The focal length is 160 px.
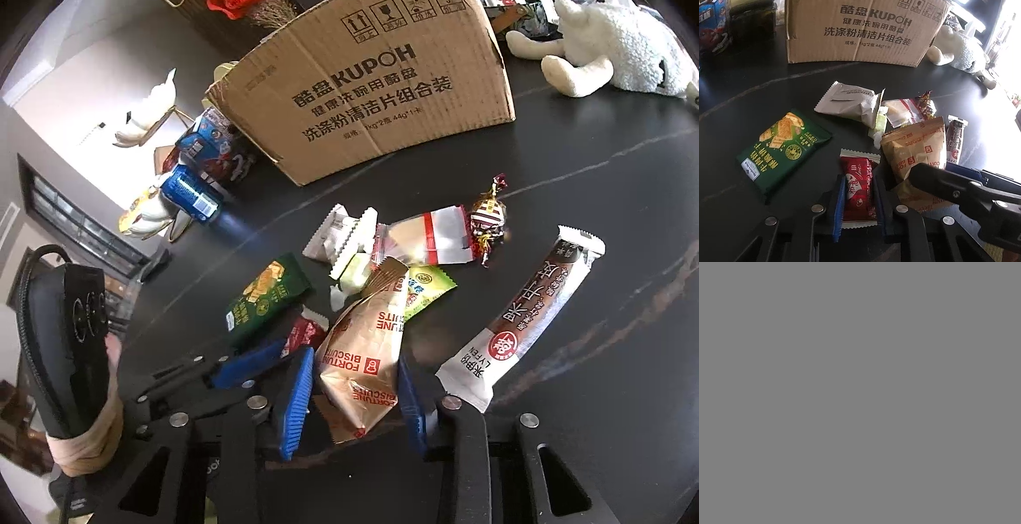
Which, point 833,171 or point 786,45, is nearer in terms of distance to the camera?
point 833,171

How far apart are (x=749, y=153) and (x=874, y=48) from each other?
0.695ft

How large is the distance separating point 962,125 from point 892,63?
0.154 m

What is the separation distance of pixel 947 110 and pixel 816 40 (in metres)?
0.223

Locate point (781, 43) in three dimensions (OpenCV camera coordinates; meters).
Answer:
(-0.145, -0.165, 0.228)

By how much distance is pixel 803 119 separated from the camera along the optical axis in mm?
147

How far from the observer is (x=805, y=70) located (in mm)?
196

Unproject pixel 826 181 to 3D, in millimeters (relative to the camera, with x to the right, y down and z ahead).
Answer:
(-29, 43, 125)

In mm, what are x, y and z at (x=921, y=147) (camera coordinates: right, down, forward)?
(52, 14, 123)

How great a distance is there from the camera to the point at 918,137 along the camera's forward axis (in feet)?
0.428

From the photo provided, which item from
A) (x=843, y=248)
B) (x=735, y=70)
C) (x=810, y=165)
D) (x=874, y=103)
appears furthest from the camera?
(x=735, y=70)

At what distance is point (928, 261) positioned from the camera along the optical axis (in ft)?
0.124

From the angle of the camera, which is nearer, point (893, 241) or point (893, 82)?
point (893, 241)

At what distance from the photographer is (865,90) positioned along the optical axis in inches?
6.14

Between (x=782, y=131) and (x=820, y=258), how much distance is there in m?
0.114

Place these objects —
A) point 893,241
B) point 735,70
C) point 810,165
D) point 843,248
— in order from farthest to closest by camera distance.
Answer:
point 735,70 > point 810,165 > point 843,248 > point 893,241

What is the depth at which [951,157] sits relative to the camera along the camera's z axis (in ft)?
0.498

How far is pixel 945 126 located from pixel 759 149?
0.230 metres

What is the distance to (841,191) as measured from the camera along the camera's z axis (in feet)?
0.306

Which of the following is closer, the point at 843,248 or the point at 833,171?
the point at 843,248

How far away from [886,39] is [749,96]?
0.667 ft

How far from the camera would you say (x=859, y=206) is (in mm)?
103

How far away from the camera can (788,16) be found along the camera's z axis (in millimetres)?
130
